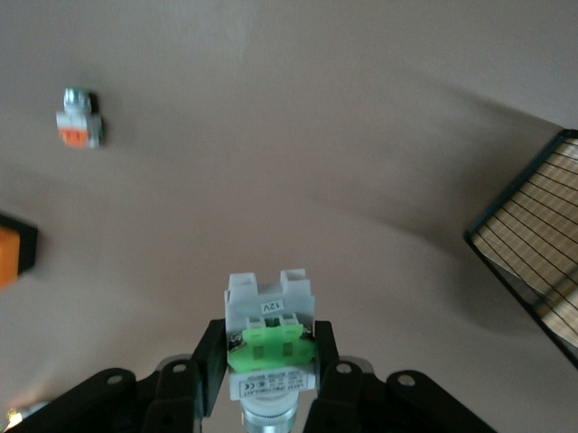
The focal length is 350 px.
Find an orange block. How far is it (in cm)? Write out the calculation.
Pixel: (78, 119)
Edge pixels: (79, 88), (79, 147)
Apparent size = 147 − 88 = 59 px
Physical size ≈ 6.6 cm
Depth = focal length × physical size / apparent size = 350 × 6.6 / 59 = 39.2 cm
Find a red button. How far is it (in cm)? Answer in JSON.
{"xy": [270, 338], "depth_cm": 14.0}
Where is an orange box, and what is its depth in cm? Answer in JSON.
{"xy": [15, 254], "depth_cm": 46.8}
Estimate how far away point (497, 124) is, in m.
0.38
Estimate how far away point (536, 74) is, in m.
0.36
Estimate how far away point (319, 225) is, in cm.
44.6
